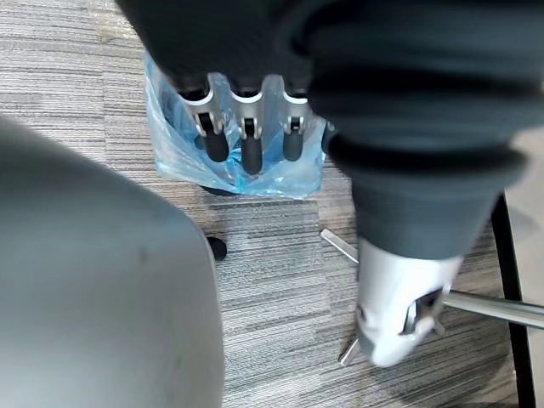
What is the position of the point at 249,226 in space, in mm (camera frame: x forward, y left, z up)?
(595, 71, -37)

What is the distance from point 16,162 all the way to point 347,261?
0.66m

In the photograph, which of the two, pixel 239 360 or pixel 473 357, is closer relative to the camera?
pixel 239 360

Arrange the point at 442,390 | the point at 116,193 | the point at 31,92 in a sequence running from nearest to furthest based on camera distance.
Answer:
the point at 116,193, the point at 31,92, the point at 442,390

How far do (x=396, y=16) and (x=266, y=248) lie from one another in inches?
22.59

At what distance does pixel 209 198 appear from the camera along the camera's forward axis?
0.57 m

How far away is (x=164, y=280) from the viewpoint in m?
0.12

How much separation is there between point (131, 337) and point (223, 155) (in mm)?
100

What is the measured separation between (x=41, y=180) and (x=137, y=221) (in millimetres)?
36

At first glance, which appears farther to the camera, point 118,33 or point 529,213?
point 529,213

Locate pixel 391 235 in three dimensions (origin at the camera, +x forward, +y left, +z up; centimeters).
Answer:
(7.7, -3.3, -0.7)

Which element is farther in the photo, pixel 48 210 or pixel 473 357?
pixel 473 357

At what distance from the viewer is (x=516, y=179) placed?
0.06 metres

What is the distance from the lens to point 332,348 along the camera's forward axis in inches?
24.66

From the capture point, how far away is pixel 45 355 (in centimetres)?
7.1

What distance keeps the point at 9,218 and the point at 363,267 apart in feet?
0.36

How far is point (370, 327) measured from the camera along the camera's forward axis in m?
0.10

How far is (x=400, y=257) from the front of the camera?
0.263 ft

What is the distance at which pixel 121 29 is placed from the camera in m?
0.56

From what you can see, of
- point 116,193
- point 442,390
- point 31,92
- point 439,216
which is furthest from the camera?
point 442,390

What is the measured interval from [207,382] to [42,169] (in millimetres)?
120

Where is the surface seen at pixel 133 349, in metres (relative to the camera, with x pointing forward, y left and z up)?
(0.094, 0.054, -0.051)

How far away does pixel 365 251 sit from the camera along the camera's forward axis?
0.09 metres
